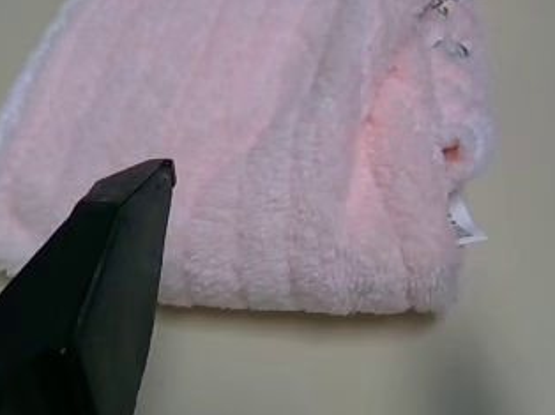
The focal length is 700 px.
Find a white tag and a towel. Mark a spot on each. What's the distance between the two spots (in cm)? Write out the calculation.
White tag: pixel (471, 235), depth ≈ 19.9 cm
Towel: pixel (271, 32), depth ≈ 21.0 cm
Gap in the image plane ≈ 8.3 cm
Depth gap = 21.0 - 19.9 = 1.1 cm
Straight-line distance = √(gap in the image plane² + depth gap²) = √(8.3² + 1.1²) = 8.4 cm
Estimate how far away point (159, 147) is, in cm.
19.1
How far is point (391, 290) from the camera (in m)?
0.174
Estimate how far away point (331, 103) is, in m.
0.187
